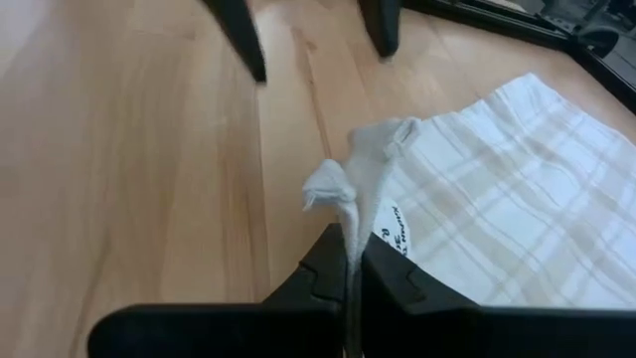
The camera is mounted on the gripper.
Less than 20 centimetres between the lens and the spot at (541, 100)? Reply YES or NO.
NO
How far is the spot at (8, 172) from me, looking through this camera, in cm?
Roughly 14.1 centimetres.
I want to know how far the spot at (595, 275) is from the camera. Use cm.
Maybe 21.4 centimetres.
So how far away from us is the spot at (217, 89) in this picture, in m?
I'd say 0.215 metres.
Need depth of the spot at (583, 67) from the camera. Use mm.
507 millimetres or so.
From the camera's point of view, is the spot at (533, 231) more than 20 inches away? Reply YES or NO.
NO
